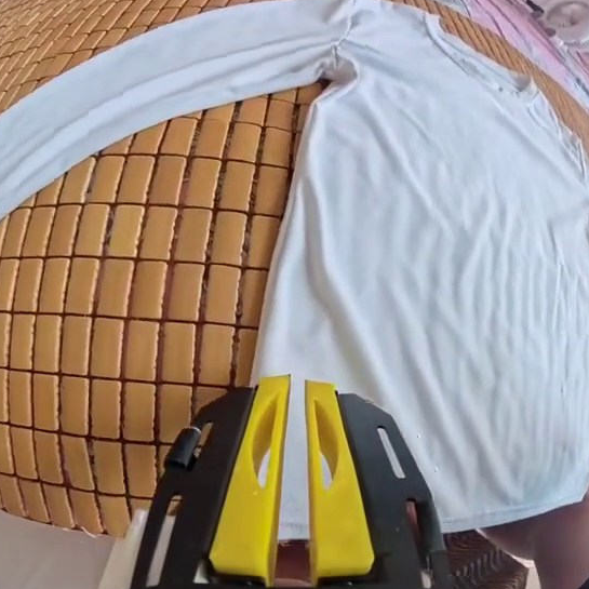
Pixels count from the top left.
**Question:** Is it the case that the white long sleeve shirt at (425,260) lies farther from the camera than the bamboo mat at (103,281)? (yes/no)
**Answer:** yes

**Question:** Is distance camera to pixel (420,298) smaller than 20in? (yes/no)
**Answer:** yes

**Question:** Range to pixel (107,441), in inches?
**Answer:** 8.0

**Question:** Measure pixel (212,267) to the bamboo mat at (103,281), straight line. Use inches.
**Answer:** 3.7

